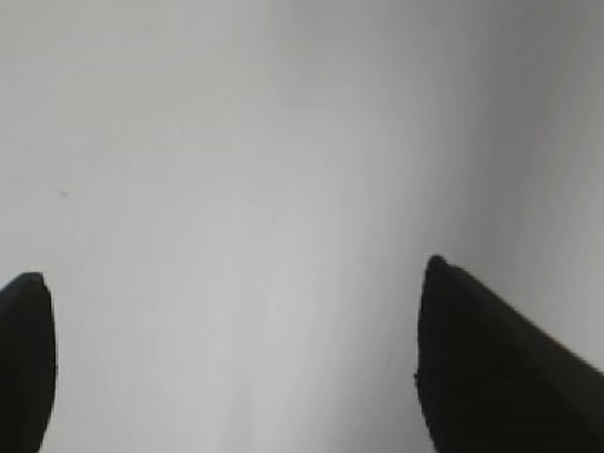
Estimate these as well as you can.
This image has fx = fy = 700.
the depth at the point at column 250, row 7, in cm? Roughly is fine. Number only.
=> 32
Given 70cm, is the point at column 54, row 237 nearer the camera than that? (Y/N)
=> Y
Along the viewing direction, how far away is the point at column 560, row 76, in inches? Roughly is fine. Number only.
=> 12
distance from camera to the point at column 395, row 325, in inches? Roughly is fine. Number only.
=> 13
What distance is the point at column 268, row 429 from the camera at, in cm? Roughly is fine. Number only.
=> 35
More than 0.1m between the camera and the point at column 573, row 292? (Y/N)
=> Y
